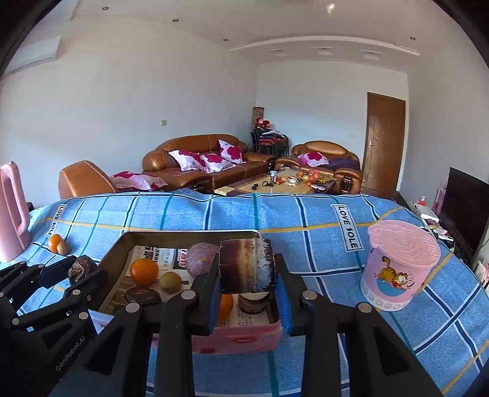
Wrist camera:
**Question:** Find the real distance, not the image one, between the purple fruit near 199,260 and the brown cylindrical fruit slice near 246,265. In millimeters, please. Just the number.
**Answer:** 120

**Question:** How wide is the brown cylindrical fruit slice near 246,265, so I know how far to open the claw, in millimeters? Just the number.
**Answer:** 30

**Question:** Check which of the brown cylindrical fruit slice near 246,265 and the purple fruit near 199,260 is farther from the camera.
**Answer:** purple fruit

